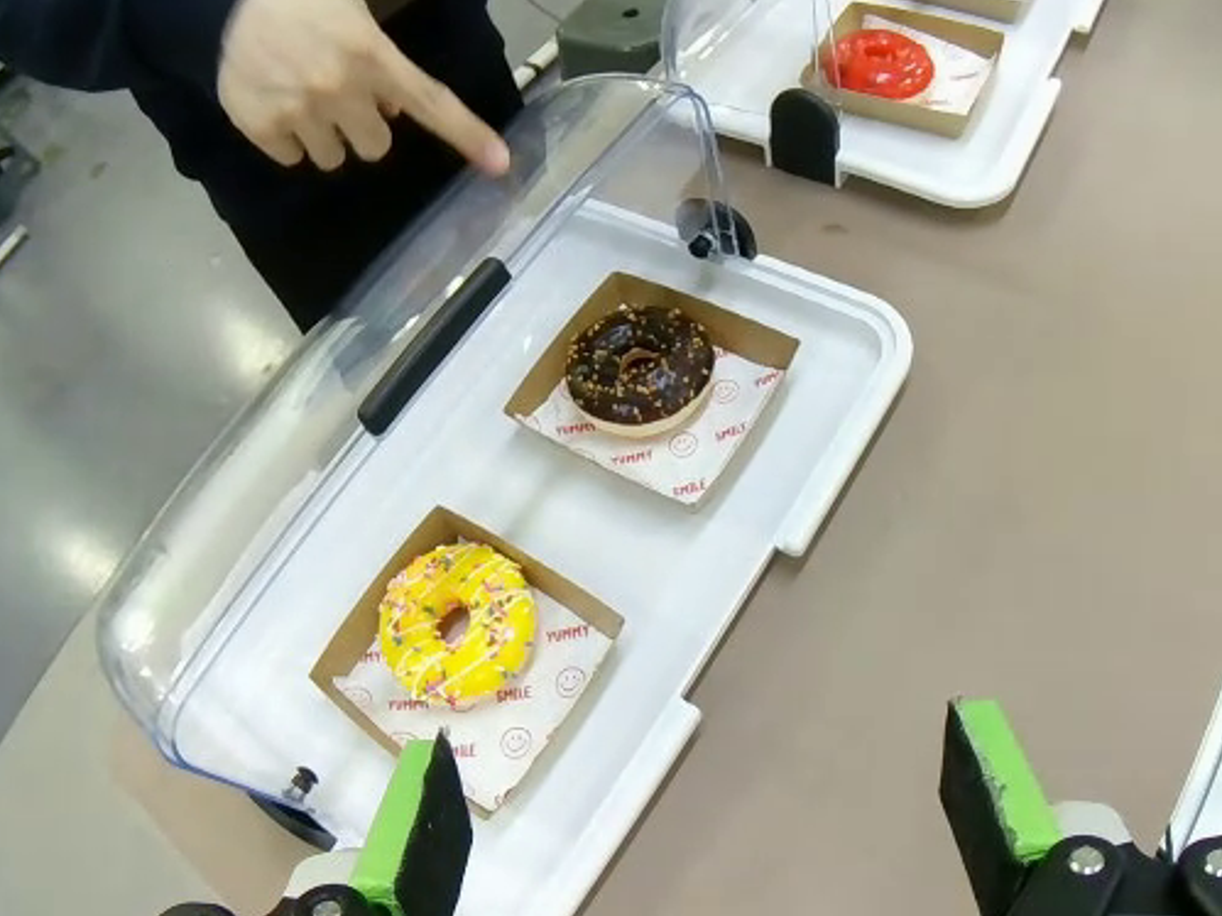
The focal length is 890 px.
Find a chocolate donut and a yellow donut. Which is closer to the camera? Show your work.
Chocolate donut: pixel (640, 368), depth ≈ 54.0 cm
Yellow donut: pixel (466, 576), depth ≈ 48.6 cm
Compare the depths: 48.6 < 54.0
Closer to the camera: yellow donut
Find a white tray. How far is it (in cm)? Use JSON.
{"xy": [677, 566], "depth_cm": 50.6}
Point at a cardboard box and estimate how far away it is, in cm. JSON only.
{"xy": [978, 1], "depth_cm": 70.2}
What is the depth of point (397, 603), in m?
0.484
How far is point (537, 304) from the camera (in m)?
0.618
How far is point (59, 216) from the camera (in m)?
2.447
